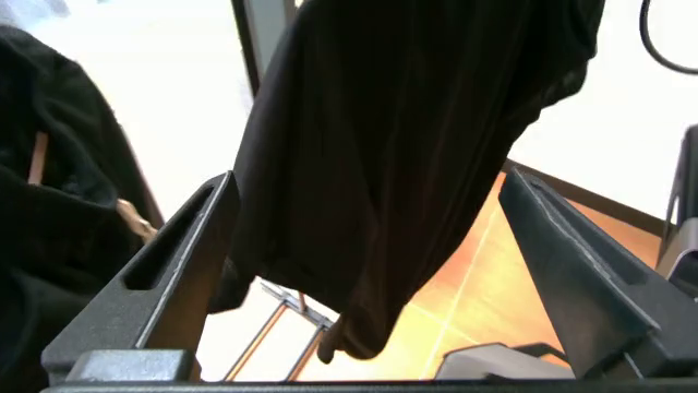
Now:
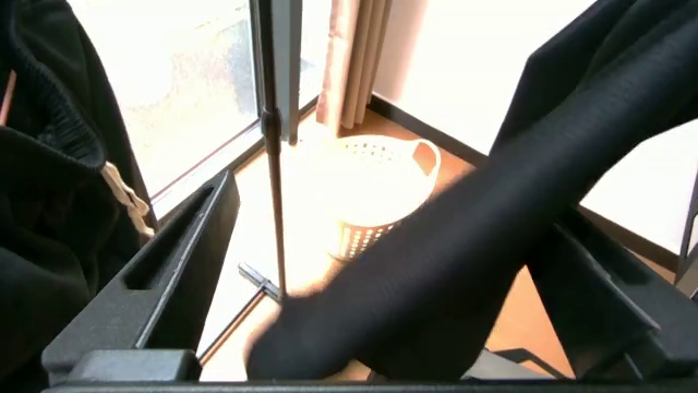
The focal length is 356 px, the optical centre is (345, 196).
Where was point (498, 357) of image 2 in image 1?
[517, 352]
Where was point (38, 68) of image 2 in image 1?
[59, 129]
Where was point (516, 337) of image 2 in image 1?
[536, 332]
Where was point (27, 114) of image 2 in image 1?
[54, 167]
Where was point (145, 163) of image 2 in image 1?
[165, 192]
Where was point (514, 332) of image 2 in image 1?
[534, 327]
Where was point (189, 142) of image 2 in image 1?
[204, 168]
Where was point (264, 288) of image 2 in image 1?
[285, 301]
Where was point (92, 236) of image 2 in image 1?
[113, 265]
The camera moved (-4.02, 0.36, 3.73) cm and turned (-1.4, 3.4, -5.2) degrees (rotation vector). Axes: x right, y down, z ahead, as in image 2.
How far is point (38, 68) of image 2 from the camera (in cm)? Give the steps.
In image 1: (59, 129)
Lens distortion: small
Without the rotation = (59, 129) rotated by (1.4, -3.4, 5.2) degrees = (29, 88)
Disparity in y = 88 - 68 = 20 px
Pixels from centre = 88 - 196 = -108 px
Depth = (focal length * move down - pixels from centre * move ahead) / disparity = (356 * 0.36 - (-108) * 3.73) / 20 = (128.16 - (-402.84)) / 20 = 531 / 20 = 26.6 cm
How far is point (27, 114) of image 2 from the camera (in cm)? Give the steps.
In image 1: (54, 167)
Lens distortion: small
Without the rotation = (54, 167) rotated by (1.4, -3.4, 5.2) degrees = (20, 128)
Disparity in y = 128 - 114 = 14 px
Pixels from centre = 128 - 196 = -68 px
Depth = (focal length * move down - pixels from centre * move ahead) / disparity = (356 * 0.36 - (-68) * 3.73) / 14 = (128.16 - (-253.64)) / 14 = 381.8 / 14 = 27.3 cm
